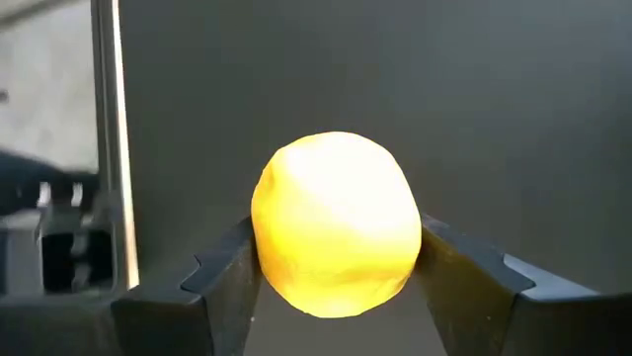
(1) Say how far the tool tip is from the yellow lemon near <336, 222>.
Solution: 32 mm
